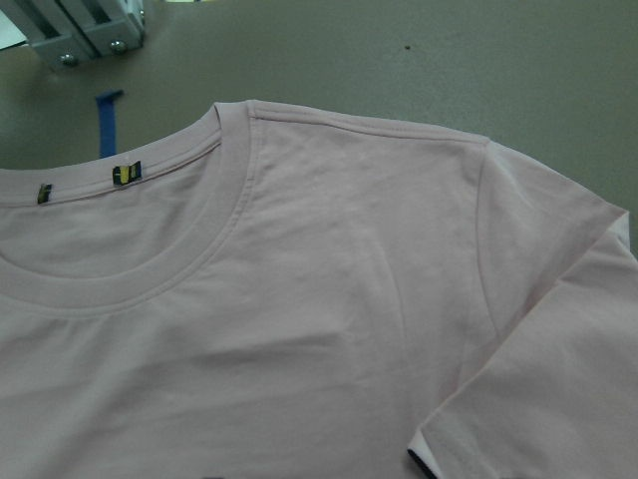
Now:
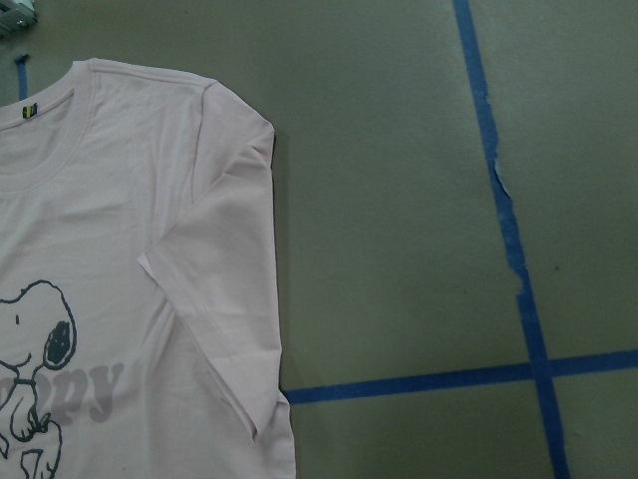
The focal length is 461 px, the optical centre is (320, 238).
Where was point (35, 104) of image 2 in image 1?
[137, 163]
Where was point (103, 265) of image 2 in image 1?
[306, 457]
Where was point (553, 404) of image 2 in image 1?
out of view
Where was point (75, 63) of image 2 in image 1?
[218, 105]
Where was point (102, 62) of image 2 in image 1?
[269, 105]
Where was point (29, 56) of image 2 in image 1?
[123, 93]
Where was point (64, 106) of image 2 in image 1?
[197, 167]
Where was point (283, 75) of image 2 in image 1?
[606, 133]
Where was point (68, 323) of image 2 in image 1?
out of view
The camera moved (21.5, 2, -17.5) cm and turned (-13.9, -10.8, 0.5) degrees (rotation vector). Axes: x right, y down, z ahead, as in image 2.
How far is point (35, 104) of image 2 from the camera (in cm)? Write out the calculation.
Same point in image 1: (137, 163)
Lens distortion: small
Without the rotation = (137, 163) rotated by (13.9, 10.8, -0.5) degrees = (222, 50)
Shift in x = 222 − 35 = 187 px
Pixels from centre = 222 − 320 = -98 px
Depth = (focal length × move right − pixels from centre × move ahead) / shift = (461 × 21.5 − (-98) × (-17.5)) / 187 = (9911.5 − 1715) / 187 = 8196.5 / 187 = 43.8 cm
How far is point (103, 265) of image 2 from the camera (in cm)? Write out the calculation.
Same point in image 1: (306, 457)
Lens distortion: small
Without the rotation = (306, 457) rotated by (13.9, 10.8, -0.5) degrees = (393, 333)
Shift in x = 393 − 103 = 290 px
Pixels from centre = 393 − 320 = 73 px
Depth = (focal length × move right − pixels from centre × move ahead) / shift = (461 × 21.5 − 73 × (-17.5)) / 290 = (9911.5 − (-1277.5)) / 290 = 11189 / 290 = 38.6 cm
